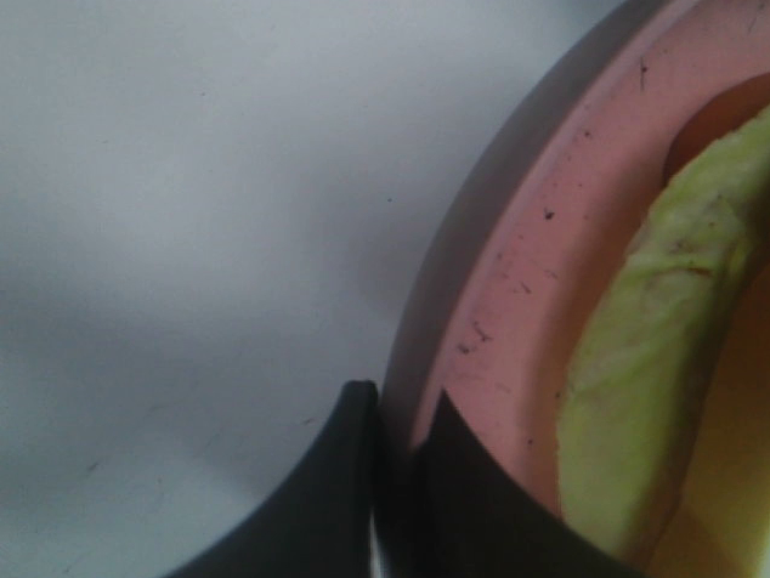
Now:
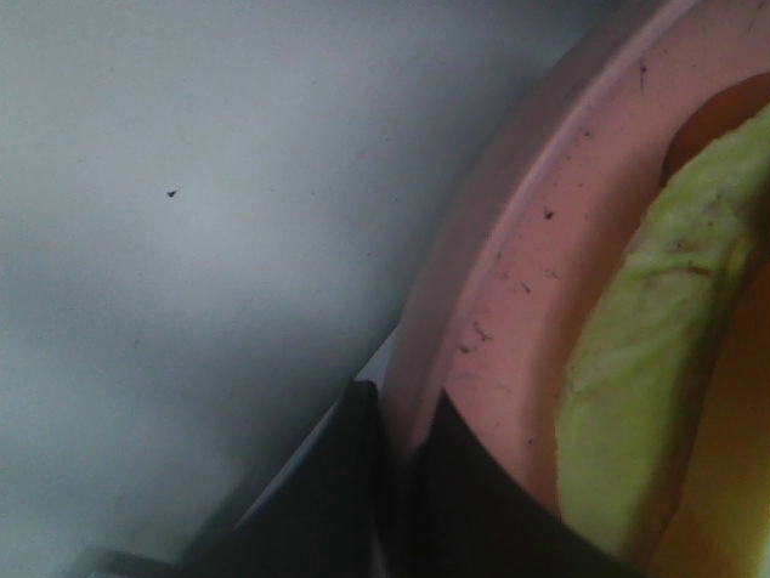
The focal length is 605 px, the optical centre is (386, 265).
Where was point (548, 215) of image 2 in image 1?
moved
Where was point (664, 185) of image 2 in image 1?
moved
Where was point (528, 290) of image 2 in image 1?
moved
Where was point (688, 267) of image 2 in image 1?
moved
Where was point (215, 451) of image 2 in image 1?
hidden
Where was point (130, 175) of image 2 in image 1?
hidden
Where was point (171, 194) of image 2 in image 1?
hidden
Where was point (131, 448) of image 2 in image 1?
hidden
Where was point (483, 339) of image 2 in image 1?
moved
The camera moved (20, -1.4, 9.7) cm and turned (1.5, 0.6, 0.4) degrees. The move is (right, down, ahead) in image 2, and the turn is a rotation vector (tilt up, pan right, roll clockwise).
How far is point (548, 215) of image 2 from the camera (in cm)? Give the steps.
In image 1: it moved, so can't triangulate
Depth ≈ 11.3 cm
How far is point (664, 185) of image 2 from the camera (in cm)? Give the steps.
In image 1: it moved, so can't triangulate
Depth ≈ 12.2 cm
